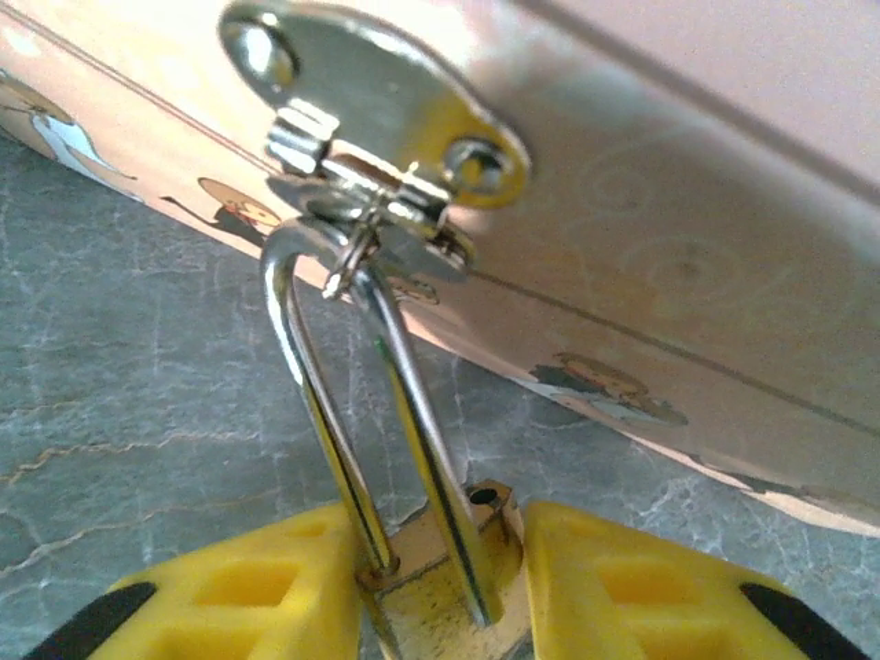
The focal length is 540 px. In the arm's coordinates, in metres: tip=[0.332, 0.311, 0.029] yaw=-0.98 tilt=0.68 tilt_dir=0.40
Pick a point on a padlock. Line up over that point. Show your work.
Padlock: pixel (447, 543)
Where the gripper would land: (447, 527)
Error right in the image ≈ -0.002 m
Error up in the image ≈ 0.000 m
Image right, in the arm's axes = (cos(yaw), sin(yaw)) = (cos(-0.98), sin(-0.98)) = (0.557, -0.830)
Image up, in the arm's axes = (-sin(yaw), cos(yaw)) = (0.830, 0.557)
Move = error right × image right + error up × image up = -0.002 × (0.557, -0.830) + 0.000 × (0.830, 0.557) = (-0.001, 0.002) m
New position = tip + move = (0.332, 0.311) + (-0.001, 0.002) = (0.331, 0.313) m
Distance to move = √((-0.001)² + 0.002²) = 0.002 m
Lined up already (within 0.02 m)? 0.002 < 0.02, so yes
